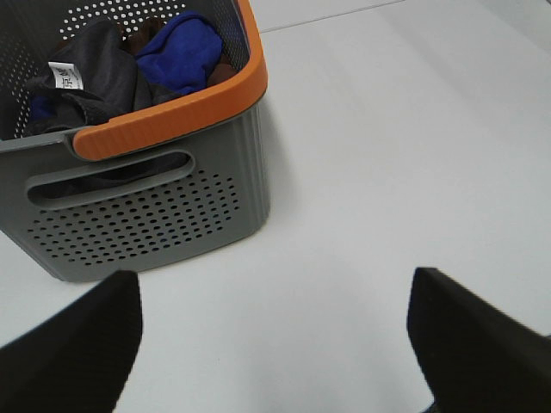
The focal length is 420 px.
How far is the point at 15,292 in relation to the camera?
0.422m

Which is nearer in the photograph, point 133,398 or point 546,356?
point 546,356

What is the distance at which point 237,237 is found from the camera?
1.403 feet

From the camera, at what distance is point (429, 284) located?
0.352ft

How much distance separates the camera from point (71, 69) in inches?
16.36

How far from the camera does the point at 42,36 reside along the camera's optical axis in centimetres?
56.3

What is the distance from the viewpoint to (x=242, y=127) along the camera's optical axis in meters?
0.324

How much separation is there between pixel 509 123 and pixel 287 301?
0.353 m

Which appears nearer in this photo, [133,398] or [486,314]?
[486,314]

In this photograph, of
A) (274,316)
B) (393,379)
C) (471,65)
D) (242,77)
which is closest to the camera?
(242,77)

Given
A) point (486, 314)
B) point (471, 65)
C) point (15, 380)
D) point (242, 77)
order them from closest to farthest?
point (15, 380)
point (486, 314)
point (242, 77)
point (471, 65)

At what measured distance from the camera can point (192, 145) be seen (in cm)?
31.2

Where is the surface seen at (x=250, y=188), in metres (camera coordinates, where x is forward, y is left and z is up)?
(0.386, 0.021, -0.001)

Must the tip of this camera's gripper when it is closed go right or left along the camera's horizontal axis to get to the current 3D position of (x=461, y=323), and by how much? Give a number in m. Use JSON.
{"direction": "right", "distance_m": 0.041}

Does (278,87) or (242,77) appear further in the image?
(278,87)

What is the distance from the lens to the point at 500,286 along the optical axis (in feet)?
1.257

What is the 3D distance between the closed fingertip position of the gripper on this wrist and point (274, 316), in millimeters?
275

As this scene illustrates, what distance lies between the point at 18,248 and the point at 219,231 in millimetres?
227

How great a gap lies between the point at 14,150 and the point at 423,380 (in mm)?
338

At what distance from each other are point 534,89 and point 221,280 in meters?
0.469

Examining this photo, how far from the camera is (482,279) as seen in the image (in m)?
0.390

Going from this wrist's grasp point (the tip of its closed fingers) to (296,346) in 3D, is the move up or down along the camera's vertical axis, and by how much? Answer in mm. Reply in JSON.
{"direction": "down", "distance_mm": 104}

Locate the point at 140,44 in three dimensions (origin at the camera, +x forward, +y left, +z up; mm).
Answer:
(570, 177, 191)

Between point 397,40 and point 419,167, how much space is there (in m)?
0.272

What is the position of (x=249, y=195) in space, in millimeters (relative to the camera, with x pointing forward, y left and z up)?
(390, 23, -7)

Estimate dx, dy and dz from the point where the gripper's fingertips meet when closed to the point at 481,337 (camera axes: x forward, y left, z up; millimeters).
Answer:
(-36, -41, 2)

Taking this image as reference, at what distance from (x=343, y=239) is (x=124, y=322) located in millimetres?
341
